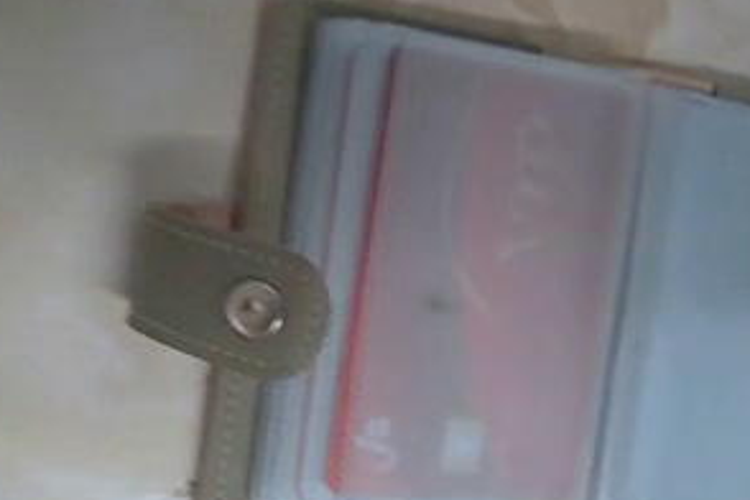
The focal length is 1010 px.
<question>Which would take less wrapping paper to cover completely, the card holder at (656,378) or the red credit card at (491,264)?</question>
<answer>the red credit card</answer>
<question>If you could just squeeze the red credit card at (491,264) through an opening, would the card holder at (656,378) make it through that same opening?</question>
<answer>no</answer>
